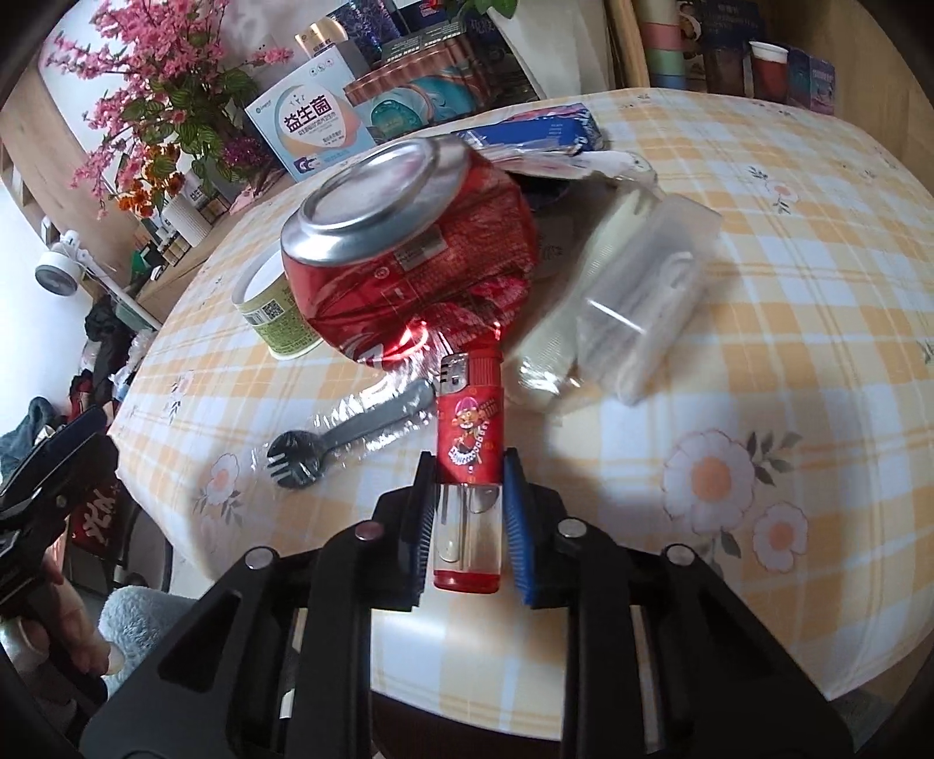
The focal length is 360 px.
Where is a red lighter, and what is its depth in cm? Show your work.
Position in the image: (468, 523)
Edges: (438, 470), (501, 471)
Size in the image = √((501 − 438)² + (471 − 470)²) = 63 px
Actual size ≈ 2.1 cm
Depth = focal length × actual size ÷ size in the image = 360 × 2.1 ÷ 63 = 12.0 cm
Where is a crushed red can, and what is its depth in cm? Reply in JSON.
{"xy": [377, 222], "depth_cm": 8.8}
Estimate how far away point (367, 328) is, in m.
0.147
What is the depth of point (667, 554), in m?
0.064
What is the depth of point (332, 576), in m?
0.061
